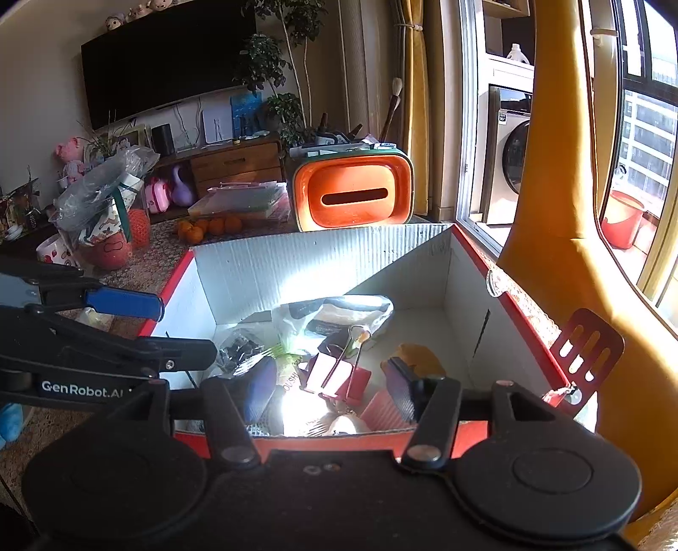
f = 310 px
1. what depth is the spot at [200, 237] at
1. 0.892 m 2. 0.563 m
2
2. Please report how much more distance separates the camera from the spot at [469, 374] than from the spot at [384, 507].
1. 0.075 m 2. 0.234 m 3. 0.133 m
2
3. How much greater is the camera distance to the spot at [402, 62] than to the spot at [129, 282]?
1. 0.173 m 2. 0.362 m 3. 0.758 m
3
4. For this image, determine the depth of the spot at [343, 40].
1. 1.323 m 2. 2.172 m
1
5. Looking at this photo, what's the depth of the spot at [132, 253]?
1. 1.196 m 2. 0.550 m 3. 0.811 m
2
